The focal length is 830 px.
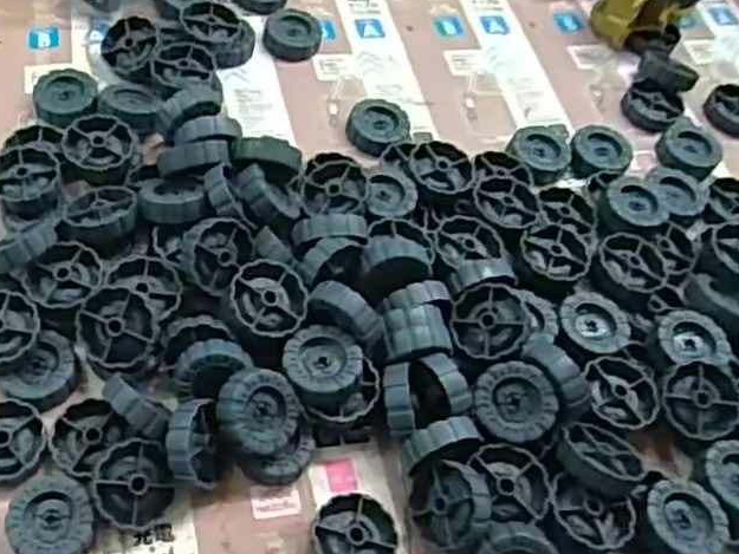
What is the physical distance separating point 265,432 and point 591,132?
312 millimetres

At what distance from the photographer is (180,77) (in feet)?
1.61

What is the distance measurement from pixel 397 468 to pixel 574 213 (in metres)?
0.20

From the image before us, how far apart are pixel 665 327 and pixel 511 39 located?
25.2 centimetres

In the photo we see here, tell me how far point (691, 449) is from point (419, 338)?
0.15 meters

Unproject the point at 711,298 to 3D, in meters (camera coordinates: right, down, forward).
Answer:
(0.185, 0.012, 0.485)

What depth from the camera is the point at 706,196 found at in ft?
1.80

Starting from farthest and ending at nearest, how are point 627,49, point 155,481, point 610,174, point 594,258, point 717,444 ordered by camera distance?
point 627,49 → point 610,174 → point 594,258 → point 717,444 → point 155,481

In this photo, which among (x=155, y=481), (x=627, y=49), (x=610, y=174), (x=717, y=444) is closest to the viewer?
(x=155, y=481)

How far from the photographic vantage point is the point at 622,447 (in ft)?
1.36

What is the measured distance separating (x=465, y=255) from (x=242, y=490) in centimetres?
17.8

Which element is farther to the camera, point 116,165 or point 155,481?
point 116,165

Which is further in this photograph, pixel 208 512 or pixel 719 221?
pixel 719 221

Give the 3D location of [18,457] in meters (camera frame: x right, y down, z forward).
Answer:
(-0.160, 0.083, 0.357)

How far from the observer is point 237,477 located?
387 millimetres

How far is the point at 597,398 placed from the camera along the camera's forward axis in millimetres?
436

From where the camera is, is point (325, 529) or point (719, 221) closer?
point (325, 529)

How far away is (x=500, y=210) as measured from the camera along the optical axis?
0.49 m

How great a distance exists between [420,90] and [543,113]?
0.08 metres

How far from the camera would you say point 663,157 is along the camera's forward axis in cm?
57.1

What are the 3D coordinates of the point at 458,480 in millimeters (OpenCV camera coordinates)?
(39, 93, 385)

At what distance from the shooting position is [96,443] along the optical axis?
0.37 metres

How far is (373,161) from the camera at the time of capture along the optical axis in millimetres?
512
